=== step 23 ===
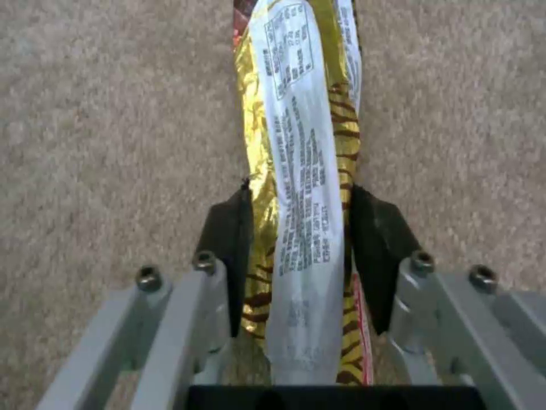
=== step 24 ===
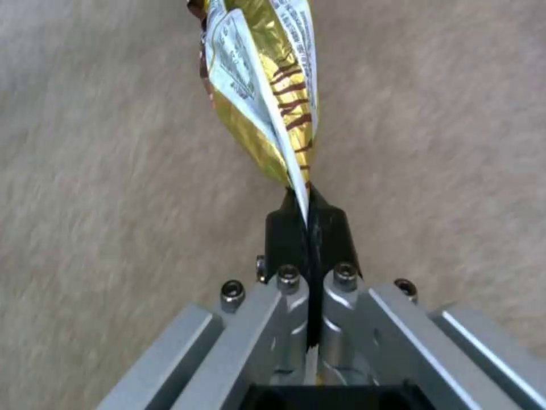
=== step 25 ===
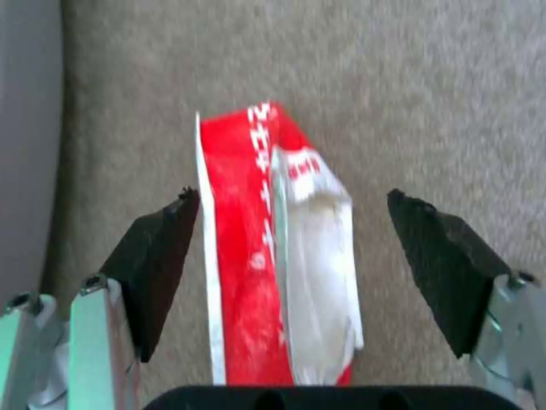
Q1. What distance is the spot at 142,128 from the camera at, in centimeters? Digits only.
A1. 20.0

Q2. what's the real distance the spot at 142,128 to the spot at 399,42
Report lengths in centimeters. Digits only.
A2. 18.5

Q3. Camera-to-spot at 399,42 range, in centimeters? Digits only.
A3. 18.5

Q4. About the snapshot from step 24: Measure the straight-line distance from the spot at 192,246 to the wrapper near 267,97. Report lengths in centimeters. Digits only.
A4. 12.9

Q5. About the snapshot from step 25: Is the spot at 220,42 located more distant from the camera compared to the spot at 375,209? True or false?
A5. true

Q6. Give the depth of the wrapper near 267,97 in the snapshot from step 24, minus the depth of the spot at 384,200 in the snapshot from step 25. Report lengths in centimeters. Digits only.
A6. -5.3

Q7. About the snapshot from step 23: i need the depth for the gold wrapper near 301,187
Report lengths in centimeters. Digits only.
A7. 11.7

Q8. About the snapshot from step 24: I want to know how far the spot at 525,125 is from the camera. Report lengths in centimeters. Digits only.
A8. 25.6

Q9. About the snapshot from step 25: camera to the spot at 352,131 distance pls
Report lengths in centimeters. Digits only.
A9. 18.2

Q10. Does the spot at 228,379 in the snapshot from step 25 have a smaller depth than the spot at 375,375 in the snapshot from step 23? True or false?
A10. false

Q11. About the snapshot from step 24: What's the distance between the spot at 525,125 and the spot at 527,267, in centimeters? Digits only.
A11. 11.1

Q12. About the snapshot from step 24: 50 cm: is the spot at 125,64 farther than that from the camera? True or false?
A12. false

